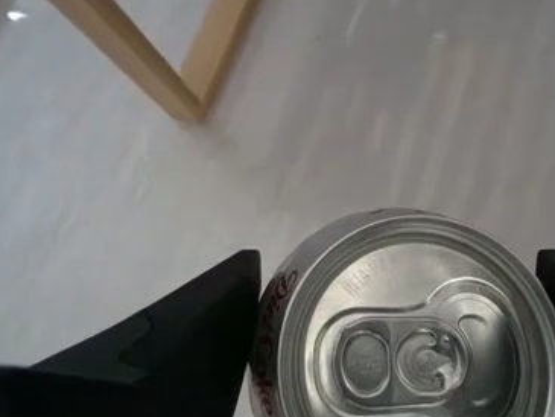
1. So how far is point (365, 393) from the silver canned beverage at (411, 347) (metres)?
around 0.011 meters
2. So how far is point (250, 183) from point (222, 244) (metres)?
around 0.032 meters
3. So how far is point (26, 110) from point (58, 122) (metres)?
around 0.023 meters
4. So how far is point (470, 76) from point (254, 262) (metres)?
around 0.174 meters
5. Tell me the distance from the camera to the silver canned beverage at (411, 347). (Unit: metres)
around 0.088 meters
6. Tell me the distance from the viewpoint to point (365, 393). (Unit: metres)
around 0.088 meters
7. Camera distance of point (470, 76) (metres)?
around 0.226 meters
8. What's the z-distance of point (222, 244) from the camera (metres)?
around 0.235 meters
